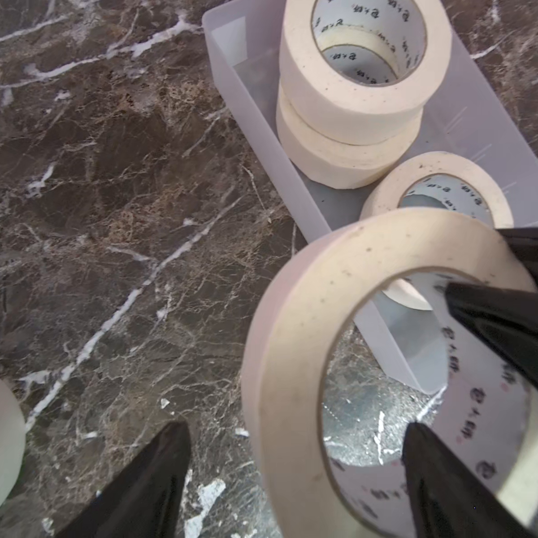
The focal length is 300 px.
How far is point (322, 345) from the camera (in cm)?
8.1
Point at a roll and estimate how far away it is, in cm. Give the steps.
Position in the image: (357, 96)
Edge pixels: (280, 72), (445, 72)
Size in pixels = 445 - 280 = 165 px
Actual size ~ 11.2 cm
Depth = focal length * actual size / size in pixels = 300 * 11.2 / 165 = 20.4 cm
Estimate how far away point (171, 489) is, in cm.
7.9
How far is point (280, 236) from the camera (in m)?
0.254
